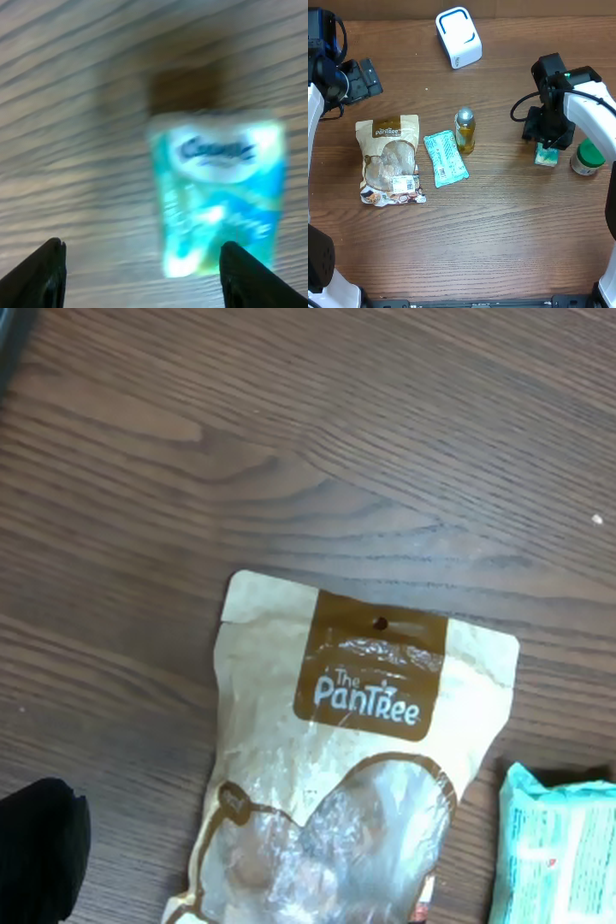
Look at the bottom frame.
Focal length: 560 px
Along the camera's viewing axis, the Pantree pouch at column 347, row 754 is 267 millimeters out.
